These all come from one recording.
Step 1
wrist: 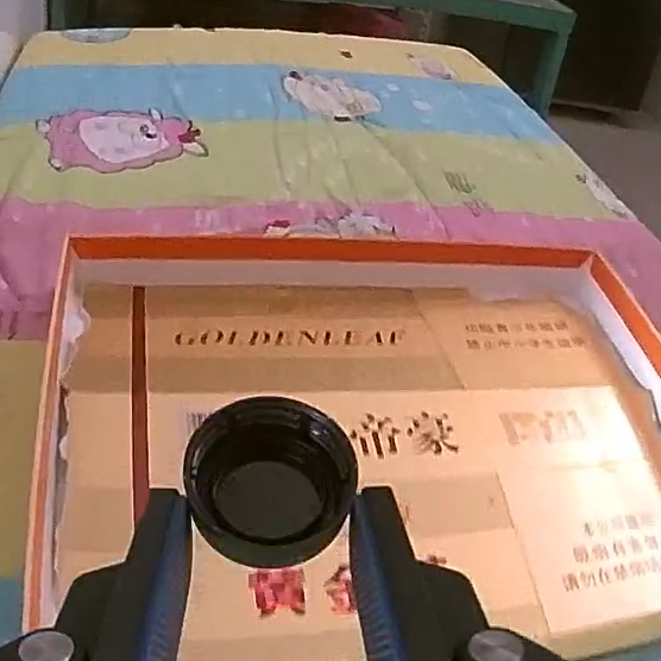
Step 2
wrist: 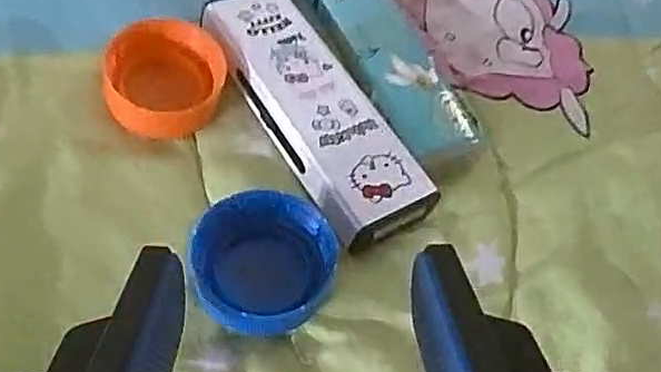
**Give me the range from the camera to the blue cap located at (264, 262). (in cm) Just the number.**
14.4

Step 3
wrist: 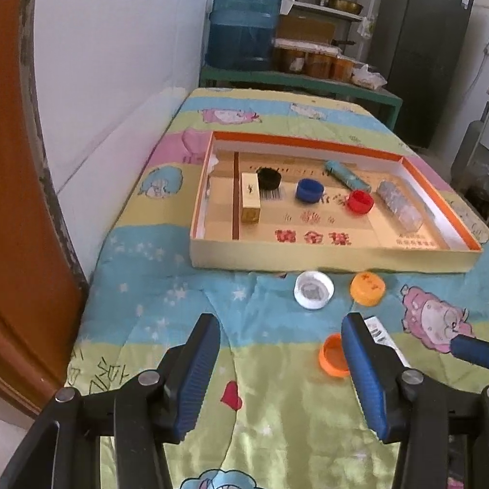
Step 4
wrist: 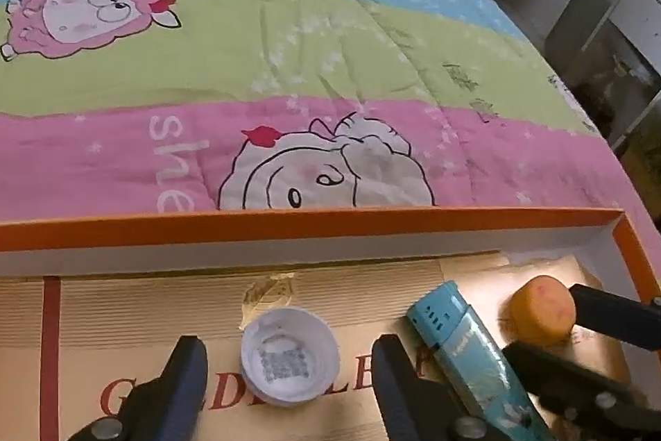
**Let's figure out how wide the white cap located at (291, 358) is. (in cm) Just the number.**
3.1

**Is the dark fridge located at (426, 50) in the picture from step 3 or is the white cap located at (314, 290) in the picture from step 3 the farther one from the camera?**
dark fridge

